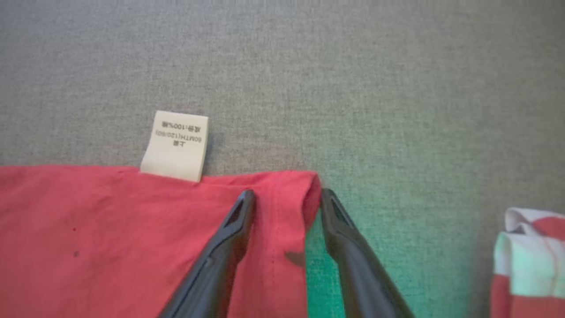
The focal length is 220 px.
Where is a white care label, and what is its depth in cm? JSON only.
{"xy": [175, 153], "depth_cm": 11.4}
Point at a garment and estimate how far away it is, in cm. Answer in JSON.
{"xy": [108, 228], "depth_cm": 11.2}
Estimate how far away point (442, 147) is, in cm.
10.4
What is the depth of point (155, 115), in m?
0.127
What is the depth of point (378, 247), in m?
0.100
